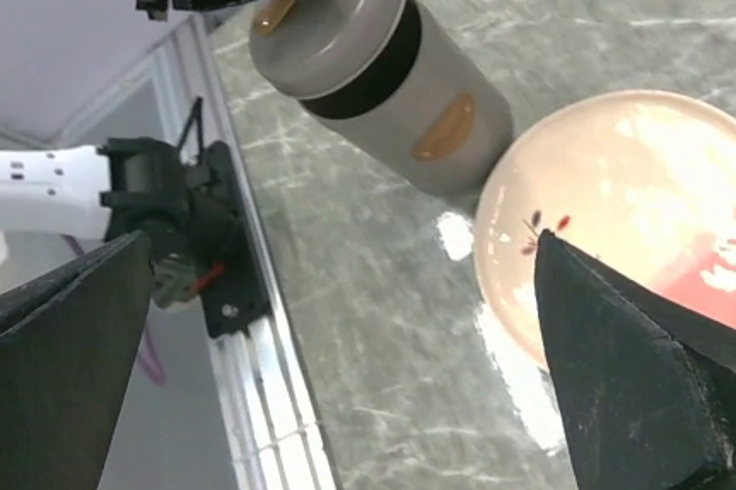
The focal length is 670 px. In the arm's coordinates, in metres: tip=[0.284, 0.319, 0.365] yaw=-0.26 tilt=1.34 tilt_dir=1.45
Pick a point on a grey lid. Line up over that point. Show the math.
Grey lid: pixel (333, 33)
Going straight down, the gripper lands at: (648, 395)
Offset right in the image: about -0.099 m
Offset up in the image: about 0.179 m
Image right, in the arm's axes = (cos(yaw), sin(yaw)) = (cos(-0.26), sin(-0.26)) = (0.966, -0.257)
Image up, in the arm's axes = (-sin(yaw), cos(yaw)) = (0.257, 0.966)
Move = offset right * image right + offset up * image up = -0.099 * (0.966, -0.257) + 0.179 * (0.257, 0.966) = (-0.050, 0.198) m
Goal = tip + move = (0.284, 0.319) + (-0.050, 0.198) = (0.234, 0.517) m
Distance to move = sqrt((-0.050)^2 + 0.198^2) = 0.204 m
Lined up before moving (within 0.02 m)? 0.204 >= 0.02, so no
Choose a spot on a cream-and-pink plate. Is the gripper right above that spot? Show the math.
Cream-and-pink plate: pixel (651, 180)
Going straight down, the gripper lands at: (648, 395)
Offset right in the image: about 0.025 m
Offset up in the image: about 0.138 m
Image right, in the arm's axes = (cos(yaw), sin(yaw)) = (cos(-0.26), sin(-0.26)) = (0.966, -0.257)
Image up, in the arm's axes = (-sin(yaw), cos(yaw)) = (0.257, 0.966)
Move = offset right * image right + offset up * image up = 0.025 * (0.966, -0.257) + 0.138 * (0.257, 0.966) = (0.060, 0.127) m
Goal = tip + move = (0.284, 0.319) + (0.060, 0.127) = (0.344, 0.446) m
Distance to move = sqrt(0.060^2 + 0.127^2) = 0.140 m
Lined up (within 0.02 m)? 0.140 >= 0.02, so no
